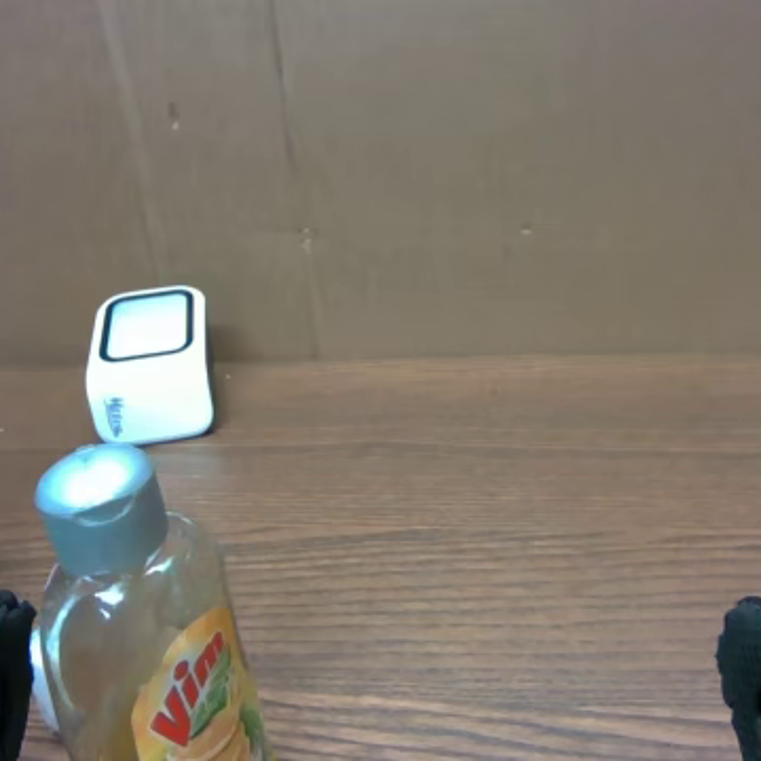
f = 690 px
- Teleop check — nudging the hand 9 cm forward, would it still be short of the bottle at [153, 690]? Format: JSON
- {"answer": false}
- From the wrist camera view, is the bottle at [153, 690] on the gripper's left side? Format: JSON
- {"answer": true}
